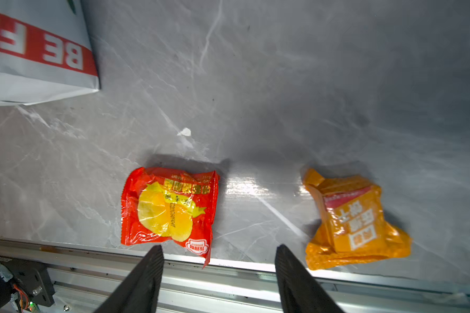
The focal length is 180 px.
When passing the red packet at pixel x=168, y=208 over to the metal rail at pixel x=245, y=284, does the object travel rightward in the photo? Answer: yes
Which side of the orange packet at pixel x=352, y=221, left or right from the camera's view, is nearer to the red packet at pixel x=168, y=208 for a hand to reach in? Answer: left
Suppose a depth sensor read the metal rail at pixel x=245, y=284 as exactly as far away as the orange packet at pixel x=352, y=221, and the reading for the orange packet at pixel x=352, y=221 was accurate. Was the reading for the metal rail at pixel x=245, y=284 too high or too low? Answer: too low
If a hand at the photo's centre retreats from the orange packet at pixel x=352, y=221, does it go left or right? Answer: left
